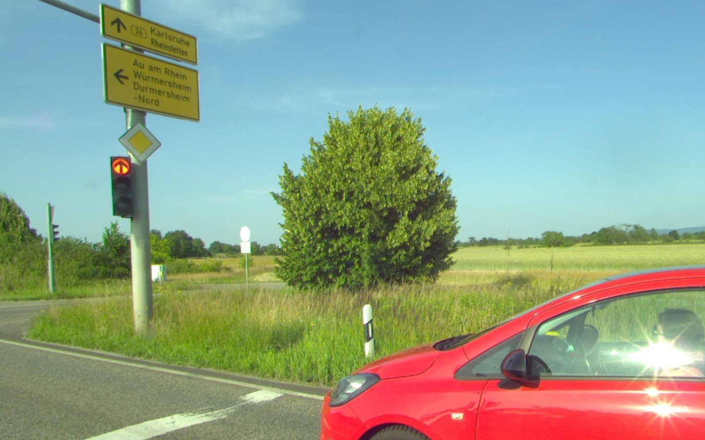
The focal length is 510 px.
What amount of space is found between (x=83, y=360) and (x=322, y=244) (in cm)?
990

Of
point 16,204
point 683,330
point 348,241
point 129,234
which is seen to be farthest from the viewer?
point 16,204

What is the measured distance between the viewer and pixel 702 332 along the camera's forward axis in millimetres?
2206

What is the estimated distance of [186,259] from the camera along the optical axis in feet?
234

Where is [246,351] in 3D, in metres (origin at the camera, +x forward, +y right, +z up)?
(8.27, -1.69, -2.05)

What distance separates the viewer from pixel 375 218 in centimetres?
1716

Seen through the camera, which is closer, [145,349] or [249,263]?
[145,349]

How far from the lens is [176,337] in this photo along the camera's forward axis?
9.42 meters

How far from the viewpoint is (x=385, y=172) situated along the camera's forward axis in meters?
17.2

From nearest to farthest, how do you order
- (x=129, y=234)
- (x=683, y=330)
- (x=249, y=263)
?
(x=683, y=330) → (x=129, y=234) → (x=249, y=263)

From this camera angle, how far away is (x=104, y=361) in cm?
819

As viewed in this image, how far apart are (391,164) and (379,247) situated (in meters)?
2.79

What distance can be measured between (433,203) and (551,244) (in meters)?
23.8

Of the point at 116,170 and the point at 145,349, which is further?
the point at 116,170

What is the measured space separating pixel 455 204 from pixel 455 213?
307mm

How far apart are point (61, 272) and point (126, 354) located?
23.1 metres

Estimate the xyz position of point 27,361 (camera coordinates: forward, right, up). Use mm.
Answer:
(8404, -5091, -2160)

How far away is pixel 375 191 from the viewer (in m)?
17.4

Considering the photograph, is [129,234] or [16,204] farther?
[16,204]

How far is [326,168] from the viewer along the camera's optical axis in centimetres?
1794

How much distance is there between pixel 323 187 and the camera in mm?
17834

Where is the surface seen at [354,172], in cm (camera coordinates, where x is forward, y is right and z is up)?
(1802, 11, 160)

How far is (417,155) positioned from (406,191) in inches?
75.1
